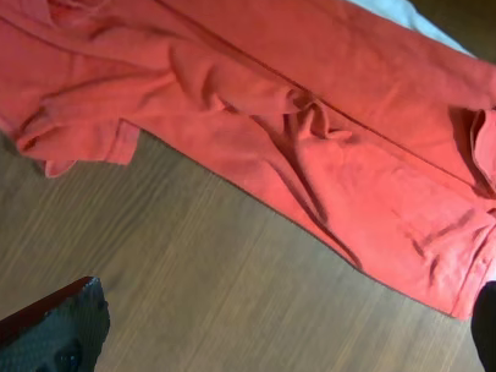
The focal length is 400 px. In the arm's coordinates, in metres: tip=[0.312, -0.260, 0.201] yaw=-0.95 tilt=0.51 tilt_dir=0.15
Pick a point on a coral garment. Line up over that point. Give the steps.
Coral garment: at (104, 37)
Going straight down, the gripper lands at: (222, 204)
Error right in the picture ≈ -0.082 m
Error up in the picture ≈ 0.117 m
Picture right, in the arm's axes = (cos(yaw), sin(yaw)) = (cos(-0.95), sin(-0.95)) = (0.582, -0.813)
Picture up, in the arm's axes = (-sin(yaw), cos(yaw)) = (0.813, 0.582)
Move = error right · picture right + error up · picture up = -0.082 · (0.582, -0.813) + 0.117 · (0.813, 0.582) = (0.047, 0.135) m
New position = tip + move = (0.312, -0.260) + (0.047, 0.135) = (0.359, -0.125) m
Distance to move = √(0.047² + 0.135²) = 0.143 m
Lined up before moving (within 0.02 m)? 0.143 ≥ 0.02, so no
